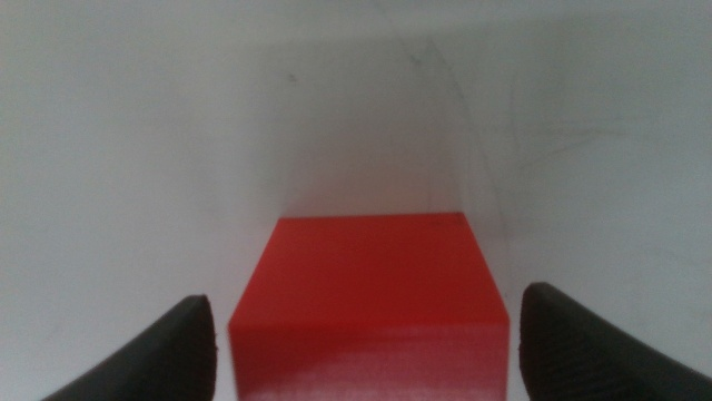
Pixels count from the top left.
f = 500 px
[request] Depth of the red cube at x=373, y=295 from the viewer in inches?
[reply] 4.3in
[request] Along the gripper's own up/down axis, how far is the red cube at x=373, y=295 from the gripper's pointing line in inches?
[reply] Up by 0.6in
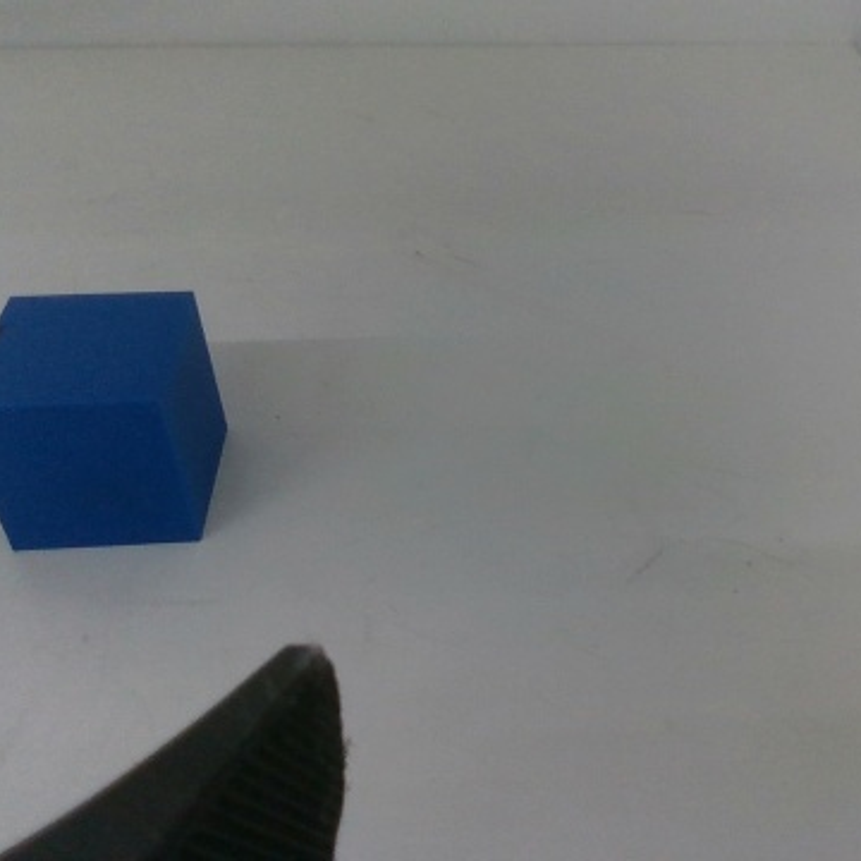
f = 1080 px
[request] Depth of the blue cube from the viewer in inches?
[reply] 10.8in
